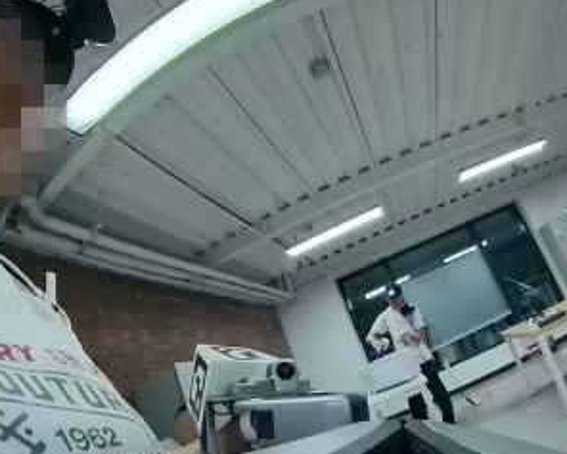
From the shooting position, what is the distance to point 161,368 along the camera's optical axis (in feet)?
8.518

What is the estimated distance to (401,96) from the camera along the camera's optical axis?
2.237 m

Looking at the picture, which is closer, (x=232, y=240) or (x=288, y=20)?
(x=288, y=20)

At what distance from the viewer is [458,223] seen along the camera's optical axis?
13.578 feet

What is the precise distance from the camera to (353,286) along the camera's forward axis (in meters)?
4.734

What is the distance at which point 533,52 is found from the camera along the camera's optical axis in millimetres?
1770

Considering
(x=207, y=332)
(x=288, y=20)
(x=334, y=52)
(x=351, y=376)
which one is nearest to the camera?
(x=288, y=20)

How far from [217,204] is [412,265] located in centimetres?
315.7

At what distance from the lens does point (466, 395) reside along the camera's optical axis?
2.908m

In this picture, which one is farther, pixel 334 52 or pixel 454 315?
pixel 454 315

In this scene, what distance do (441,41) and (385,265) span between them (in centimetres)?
356.4

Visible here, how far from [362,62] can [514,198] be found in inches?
147.40

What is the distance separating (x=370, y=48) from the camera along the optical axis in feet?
6.042

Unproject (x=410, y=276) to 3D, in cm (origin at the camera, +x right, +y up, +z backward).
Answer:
(202.5, -80.0, -434.1)

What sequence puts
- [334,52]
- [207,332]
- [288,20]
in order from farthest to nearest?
[207,332]
[334,52]
[288,20]

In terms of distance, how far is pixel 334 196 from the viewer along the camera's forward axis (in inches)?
122.92

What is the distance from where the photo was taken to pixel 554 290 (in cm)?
307.3

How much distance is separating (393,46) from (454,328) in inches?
155.57

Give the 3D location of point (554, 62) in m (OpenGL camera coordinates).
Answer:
(2.378, 1.777, -1.817)

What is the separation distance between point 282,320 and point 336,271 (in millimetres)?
1273

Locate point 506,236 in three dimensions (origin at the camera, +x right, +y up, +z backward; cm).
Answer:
(355.6, -6.3, -375.0)

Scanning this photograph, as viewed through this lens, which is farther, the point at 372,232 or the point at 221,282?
the point at 372,232

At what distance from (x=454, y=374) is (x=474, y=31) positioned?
4.388 m
